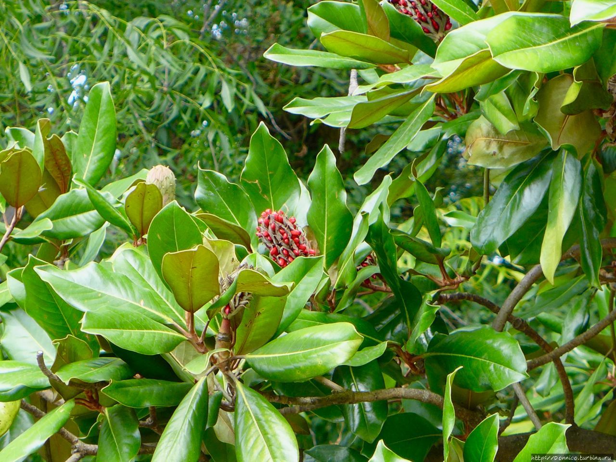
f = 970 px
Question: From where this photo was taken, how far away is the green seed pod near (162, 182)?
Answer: Around 1.34 m.

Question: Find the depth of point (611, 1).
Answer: Around 1.01 m.

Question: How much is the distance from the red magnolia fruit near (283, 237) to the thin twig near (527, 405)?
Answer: Around 0.43 m.

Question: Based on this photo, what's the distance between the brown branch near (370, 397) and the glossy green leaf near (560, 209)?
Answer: Around 0.35 m.

